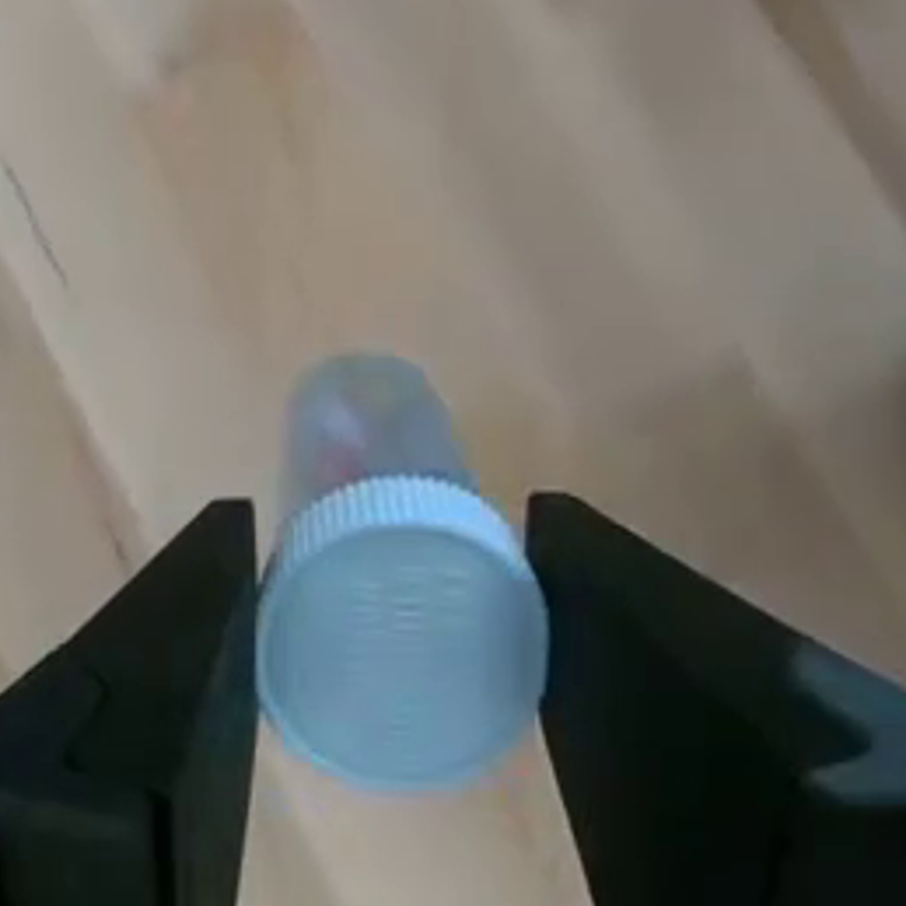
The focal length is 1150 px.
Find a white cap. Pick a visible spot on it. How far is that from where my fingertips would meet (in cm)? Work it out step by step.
Where the fingertips would meet: at (415, 558), depth ≈ 10.9 cm
White cap: at (400, 613), depth ≈ 9.4 cm
Ahead = object depth - fingertip depth = 9.4 - 10.9 = -1.5 cm
Right of the fingertips ≈ -0.3 cm
Down from the fingertips ≈ 0.2 cm
Straight-line distance = sqrt(ahead^2 + right^2 + down^2) = sqrt((-1.5)^2 + (-0.3)^2 + 0.2^2) = 1.5 cm
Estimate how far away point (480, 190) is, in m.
0.256
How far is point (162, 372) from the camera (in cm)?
26.7
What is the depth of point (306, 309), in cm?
26.1
